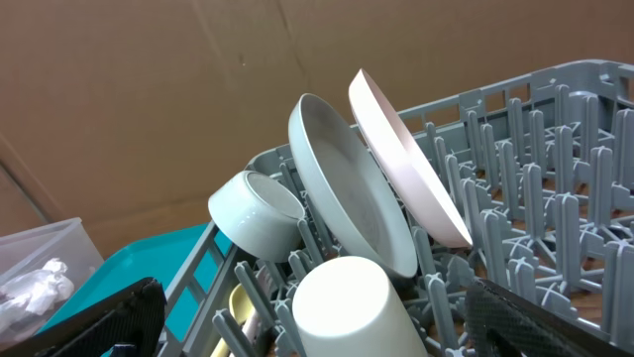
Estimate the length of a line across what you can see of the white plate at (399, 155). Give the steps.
Real size: about 15.3 cm
Opposite edges: (352, 80), (456, 246)
Size in pixels = sqrt((456 - 352)^2 + (246 - 80)^2) = 196 px
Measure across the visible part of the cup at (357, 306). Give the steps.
Real size: about 5.9 cm
Opposite edges: (292, 306), (403, 306)
Size in pixels = 403 - 292 = 111 px
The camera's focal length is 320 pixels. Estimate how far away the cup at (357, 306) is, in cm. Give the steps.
Depth = focal length * real size / size in pixels = 320 * 5.9 / 111 = 17.0 cm
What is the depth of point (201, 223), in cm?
61.8
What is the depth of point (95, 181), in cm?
80.3
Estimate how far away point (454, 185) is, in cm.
33.1
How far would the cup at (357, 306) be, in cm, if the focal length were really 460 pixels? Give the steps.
Depth = focal length * real size / size in pixels = 460 * 5.9 / 111 = 24.5 cm
